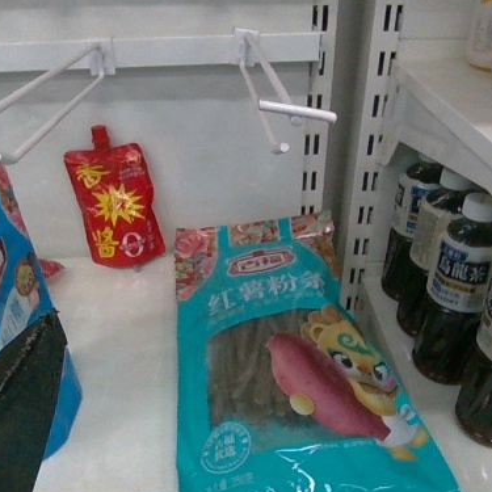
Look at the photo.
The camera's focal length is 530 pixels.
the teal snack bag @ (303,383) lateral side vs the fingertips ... right
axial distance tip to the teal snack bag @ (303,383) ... 9.1 inches
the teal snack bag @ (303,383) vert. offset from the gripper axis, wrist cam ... down: 10.7 inches
